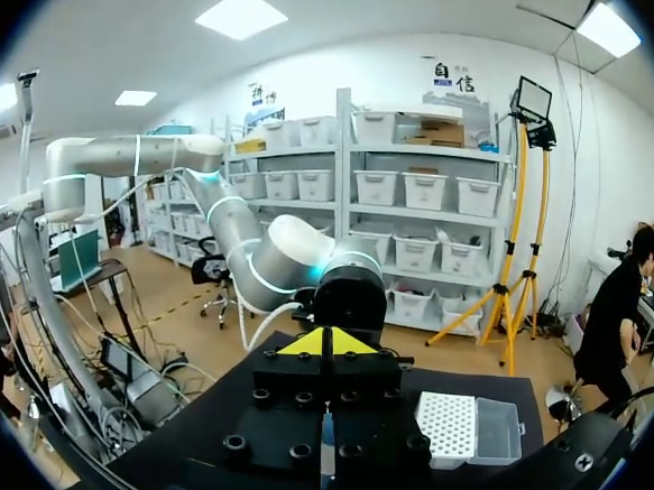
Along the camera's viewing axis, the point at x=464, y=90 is 142 cm out.
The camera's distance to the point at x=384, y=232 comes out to 163 cm.
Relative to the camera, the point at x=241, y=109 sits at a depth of 240 cm.
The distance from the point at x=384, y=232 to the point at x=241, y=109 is 225 cm.
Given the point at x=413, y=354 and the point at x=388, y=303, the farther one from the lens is the point at x=388, y=303.
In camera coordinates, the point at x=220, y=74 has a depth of 232 cm.
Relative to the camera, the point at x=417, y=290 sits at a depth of 180 cm.
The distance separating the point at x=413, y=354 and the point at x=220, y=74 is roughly 378 cm.
